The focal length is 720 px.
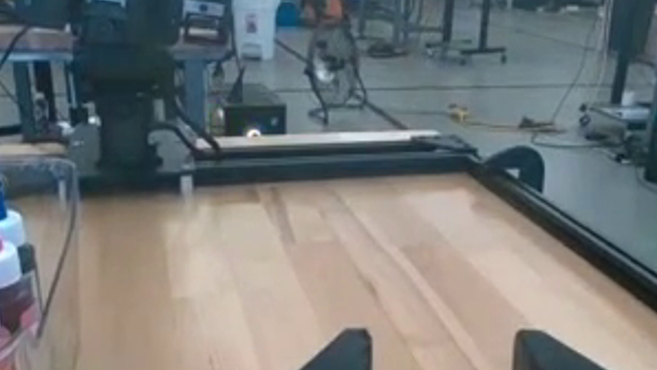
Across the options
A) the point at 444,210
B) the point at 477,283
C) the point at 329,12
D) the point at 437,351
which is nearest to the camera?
the point at 437,351

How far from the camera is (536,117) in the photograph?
4231mm

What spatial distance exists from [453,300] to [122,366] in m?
0.228

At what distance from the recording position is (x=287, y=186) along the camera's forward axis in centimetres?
74.3

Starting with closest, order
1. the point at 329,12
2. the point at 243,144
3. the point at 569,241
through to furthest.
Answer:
the point at 569,241 < the point at 243,144 < the point at 329,12

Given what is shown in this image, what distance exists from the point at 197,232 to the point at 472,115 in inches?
148.49

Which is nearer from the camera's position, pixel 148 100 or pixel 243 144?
pixel 148 100

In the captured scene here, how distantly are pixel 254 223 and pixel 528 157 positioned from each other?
0.312 meters

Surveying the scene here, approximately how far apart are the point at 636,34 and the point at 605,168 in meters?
0.879

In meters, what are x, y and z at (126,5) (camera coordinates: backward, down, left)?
(-0.567, -0.134, 0.150)

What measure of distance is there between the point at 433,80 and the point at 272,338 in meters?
4.279

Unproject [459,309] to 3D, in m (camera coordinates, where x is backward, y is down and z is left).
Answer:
(-0.494, 0.088, -0.093)

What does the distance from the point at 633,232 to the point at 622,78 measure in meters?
1.610

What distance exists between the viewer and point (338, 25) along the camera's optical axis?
4.546 m

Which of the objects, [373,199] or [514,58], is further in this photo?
[514,58]

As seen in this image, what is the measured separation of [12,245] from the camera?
33.5 cm

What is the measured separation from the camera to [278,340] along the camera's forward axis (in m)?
0.451

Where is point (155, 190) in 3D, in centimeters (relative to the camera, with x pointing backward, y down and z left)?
(-72.3, 0.7, 16.9)

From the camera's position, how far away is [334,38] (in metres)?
4.682

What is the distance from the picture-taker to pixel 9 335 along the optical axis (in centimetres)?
30.4

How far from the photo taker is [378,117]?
3.992 m

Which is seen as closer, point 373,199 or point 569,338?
point 569,338

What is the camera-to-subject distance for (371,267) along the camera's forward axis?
55.7cm
